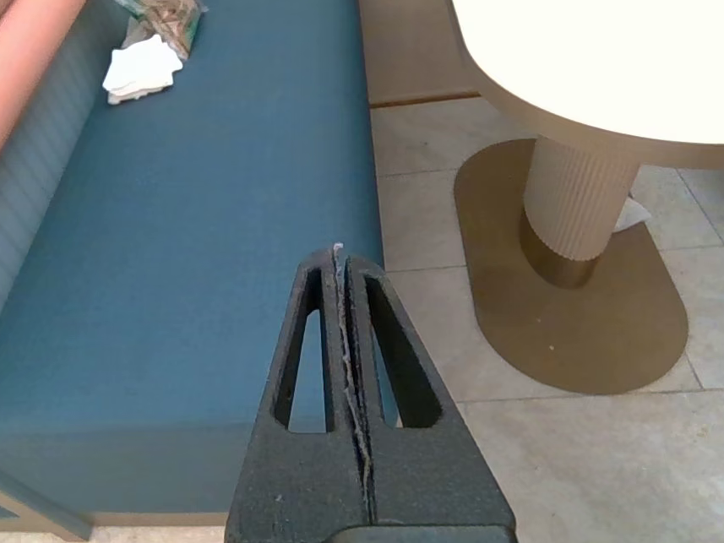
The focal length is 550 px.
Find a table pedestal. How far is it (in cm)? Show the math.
Pixel: (575, 297)
Endpoints: (471, 284), (656, 250)
Size in pixels = √((656 - 471)² + (284 - 250)²) = 188 px
Actual size ≈ 38.9 cm
Depth = focal length × actual size / size in pixels = 550 × 38.9 / 188 = 113.8 cm
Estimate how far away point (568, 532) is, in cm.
86.9
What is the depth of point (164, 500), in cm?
87.4
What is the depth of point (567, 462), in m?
0.933
